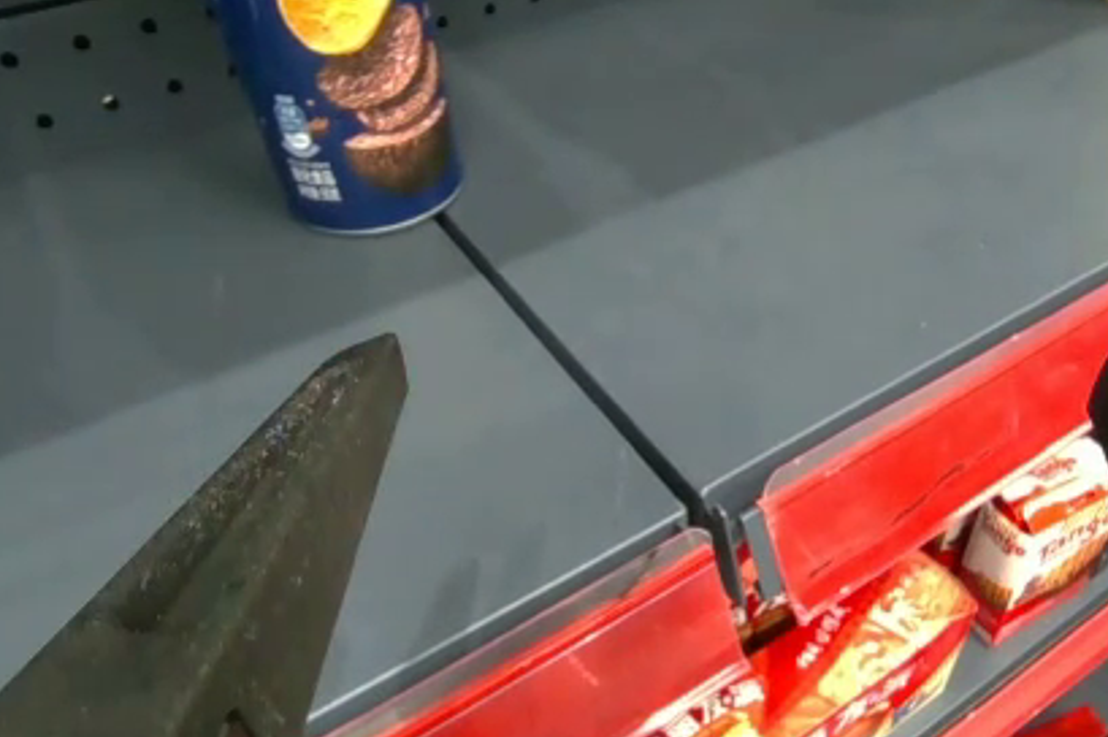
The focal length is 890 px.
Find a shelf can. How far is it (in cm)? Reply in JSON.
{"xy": [339, 77], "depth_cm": 25.9}
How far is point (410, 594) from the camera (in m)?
0.199
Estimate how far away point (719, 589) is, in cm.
22.2
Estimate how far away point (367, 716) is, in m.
0.184
